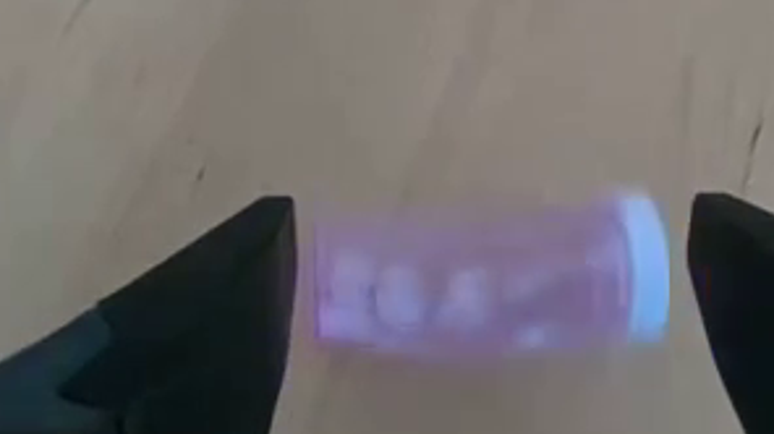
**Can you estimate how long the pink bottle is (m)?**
approximately 0.069m

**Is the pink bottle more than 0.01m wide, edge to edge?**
yes

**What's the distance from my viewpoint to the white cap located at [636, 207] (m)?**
approximately 0.173m

